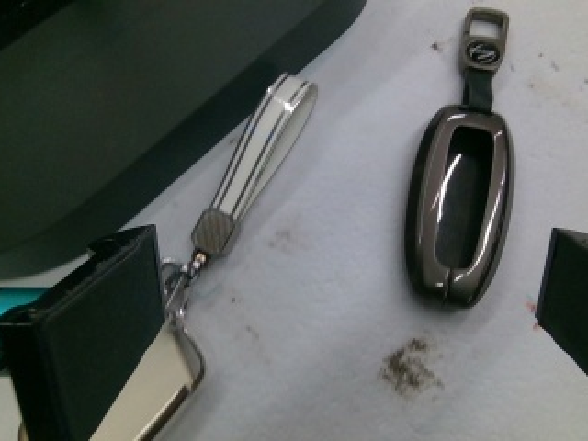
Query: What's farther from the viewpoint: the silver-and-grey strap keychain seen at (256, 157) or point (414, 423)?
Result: silver-and-grey strap keychain seen at (256, 157)
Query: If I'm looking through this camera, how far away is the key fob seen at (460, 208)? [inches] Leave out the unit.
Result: 6.1
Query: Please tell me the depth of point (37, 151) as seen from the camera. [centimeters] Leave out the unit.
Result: 20.1
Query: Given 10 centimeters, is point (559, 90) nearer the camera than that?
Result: No
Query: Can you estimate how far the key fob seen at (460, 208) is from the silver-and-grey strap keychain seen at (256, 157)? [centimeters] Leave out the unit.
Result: 8.6
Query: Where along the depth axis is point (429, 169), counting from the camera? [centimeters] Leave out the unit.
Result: 16.0
